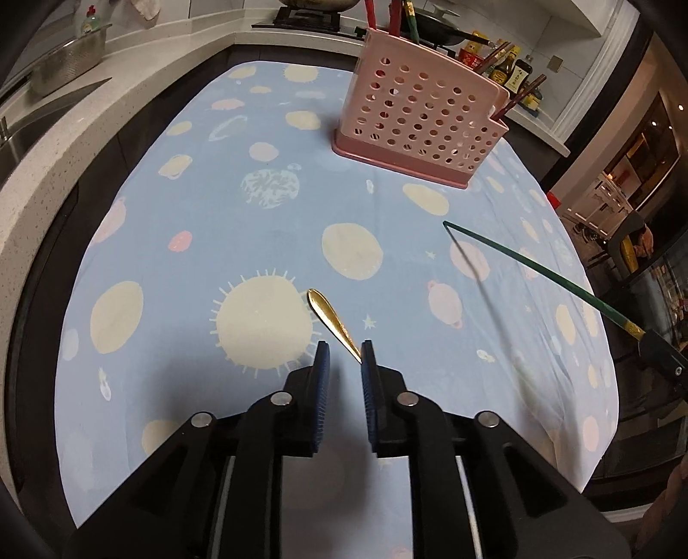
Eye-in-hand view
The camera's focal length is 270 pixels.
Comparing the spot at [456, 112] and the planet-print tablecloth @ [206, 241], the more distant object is the spot at [456, 112].
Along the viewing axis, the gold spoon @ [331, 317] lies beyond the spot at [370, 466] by 4.3 centimetres.
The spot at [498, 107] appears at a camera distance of 24.0 centimetres.
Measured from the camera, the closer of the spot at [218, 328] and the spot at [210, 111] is the spot at [218, 328].
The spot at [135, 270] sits 14.4 centimetres from the camera.
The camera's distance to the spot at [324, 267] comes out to 18.9 centimetres.
